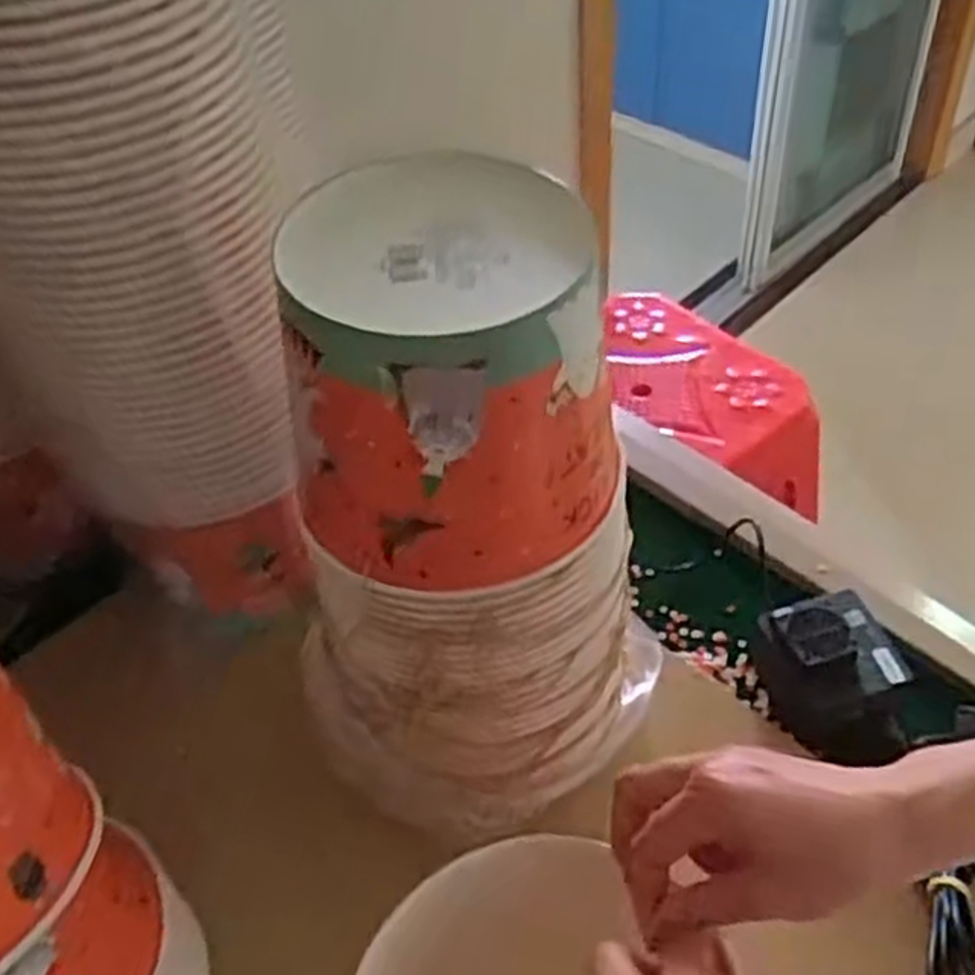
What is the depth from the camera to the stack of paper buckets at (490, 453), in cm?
52.8
